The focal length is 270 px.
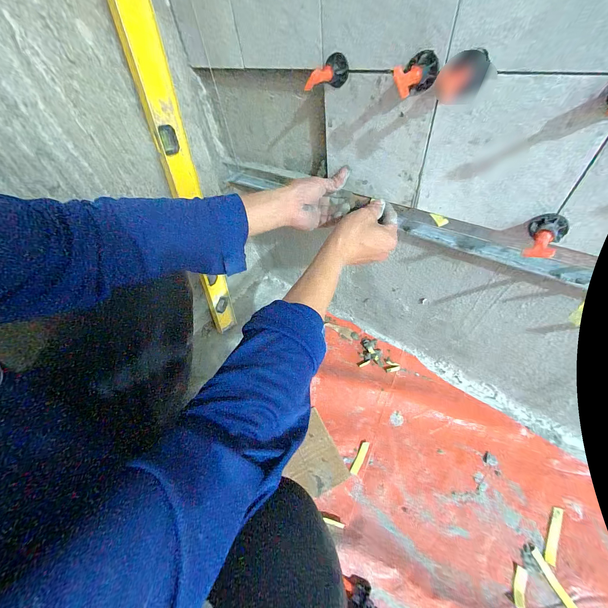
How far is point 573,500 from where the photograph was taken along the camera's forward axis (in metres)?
0.445

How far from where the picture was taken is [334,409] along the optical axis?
57.2 centimetres

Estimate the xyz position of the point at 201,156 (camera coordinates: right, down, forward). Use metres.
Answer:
(-0.213, -0.305, 0.553)

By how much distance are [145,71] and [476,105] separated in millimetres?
465

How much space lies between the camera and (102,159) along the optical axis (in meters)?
0.428

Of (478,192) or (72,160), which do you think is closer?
(478,192)

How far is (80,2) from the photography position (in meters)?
0.350

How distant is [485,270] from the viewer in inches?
15.50

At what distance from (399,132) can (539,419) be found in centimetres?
57.7

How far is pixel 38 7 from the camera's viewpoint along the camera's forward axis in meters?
0.325

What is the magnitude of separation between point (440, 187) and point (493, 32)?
0.139 metres

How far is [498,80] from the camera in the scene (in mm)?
246

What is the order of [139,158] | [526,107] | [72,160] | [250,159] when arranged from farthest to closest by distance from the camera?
[250,159] > [139,158] > [72,160] > [526,107]

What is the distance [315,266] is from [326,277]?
0.067ft

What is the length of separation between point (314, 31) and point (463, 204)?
27.3 cm

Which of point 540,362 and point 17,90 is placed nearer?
point 17,90

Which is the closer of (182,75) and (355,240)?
(355,240)

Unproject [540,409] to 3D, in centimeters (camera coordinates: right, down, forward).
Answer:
(44.2, 19.7, 50.0)

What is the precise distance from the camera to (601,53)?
204mm

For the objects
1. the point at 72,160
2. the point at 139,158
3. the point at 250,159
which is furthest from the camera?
the point at 250,159

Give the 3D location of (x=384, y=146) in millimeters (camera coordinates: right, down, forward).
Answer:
(105, -207, 351)

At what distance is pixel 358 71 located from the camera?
1.031 feet

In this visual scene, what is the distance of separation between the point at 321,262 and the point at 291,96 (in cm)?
28.8
